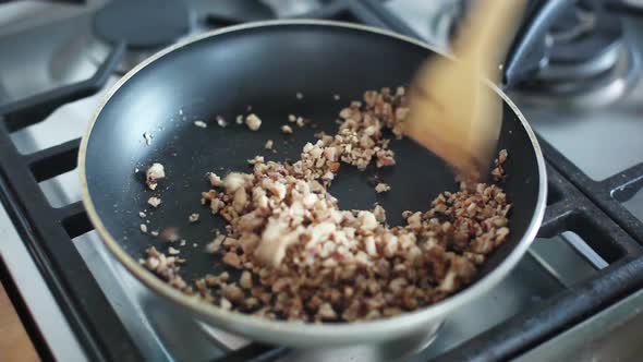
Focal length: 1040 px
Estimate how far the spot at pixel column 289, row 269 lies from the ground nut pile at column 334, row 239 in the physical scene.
Approximately 0.025 meters.
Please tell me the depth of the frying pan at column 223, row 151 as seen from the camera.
Looks like 0.552 meters.
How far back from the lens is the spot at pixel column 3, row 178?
Estimated at 0.519 meters.
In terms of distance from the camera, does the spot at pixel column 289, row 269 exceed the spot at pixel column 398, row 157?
Nope.
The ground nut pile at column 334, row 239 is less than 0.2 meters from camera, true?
Nope.
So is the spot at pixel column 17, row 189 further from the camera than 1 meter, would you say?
Nope.
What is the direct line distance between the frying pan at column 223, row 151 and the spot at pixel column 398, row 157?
approx 0.093 meters
